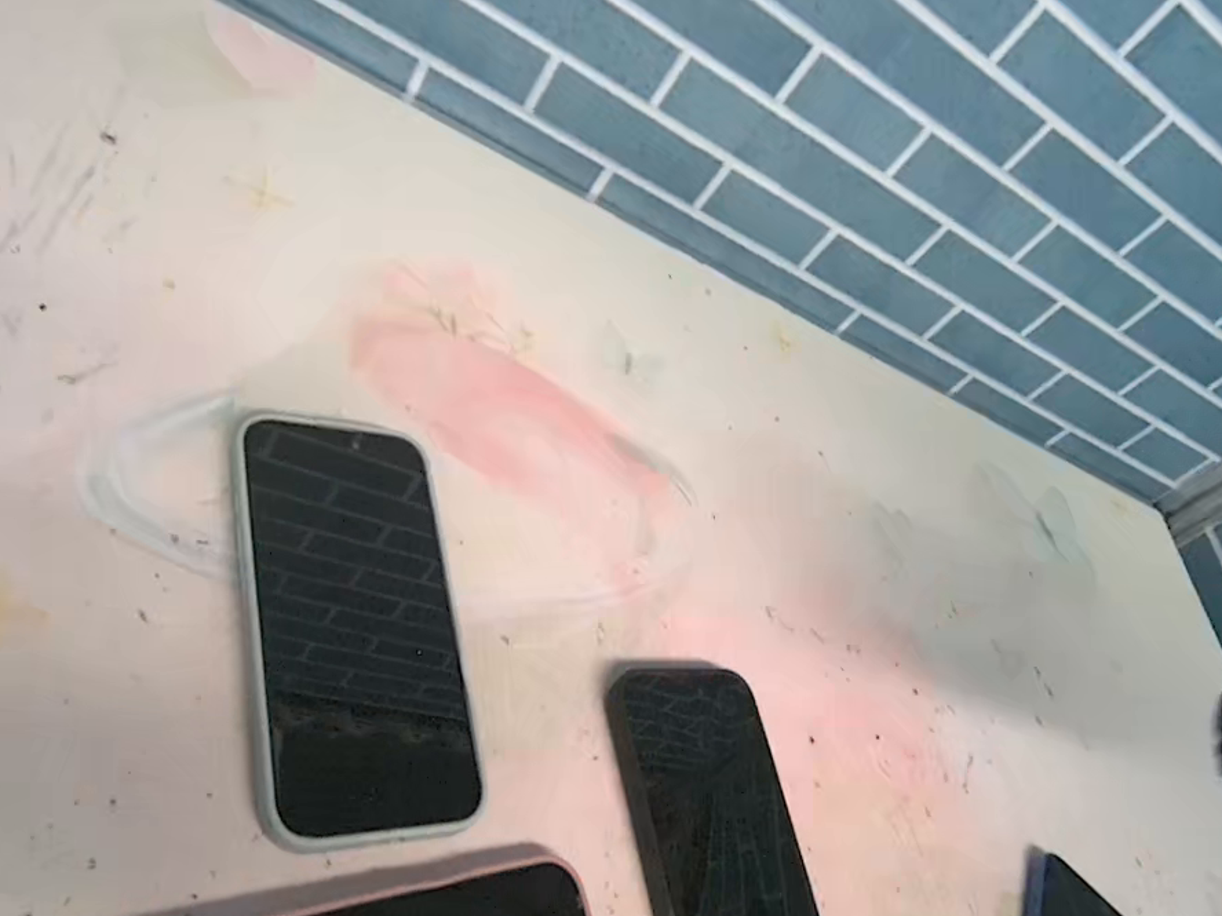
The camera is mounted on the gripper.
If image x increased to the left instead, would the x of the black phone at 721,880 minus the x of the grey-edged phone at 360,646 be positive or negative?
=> Negative
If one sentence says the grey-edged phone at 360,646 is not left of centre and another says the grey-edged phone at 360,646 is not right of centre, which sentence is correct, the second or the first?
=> The second
